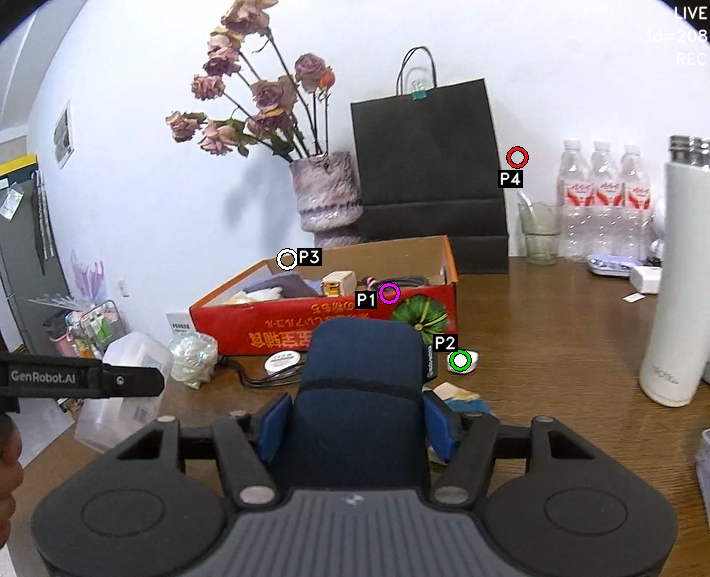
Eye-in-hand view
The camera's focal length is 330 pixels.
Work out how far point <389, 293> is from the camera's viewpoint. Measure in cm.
32.2
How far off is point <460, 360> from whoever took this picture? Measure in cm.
29.2
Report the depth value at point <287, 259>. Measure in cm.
57.6
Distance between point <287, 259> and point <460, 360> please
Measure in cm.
38.7
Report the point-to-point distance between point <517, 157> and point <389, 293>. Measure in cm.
43.1
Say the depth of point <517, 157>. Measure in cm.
51.3
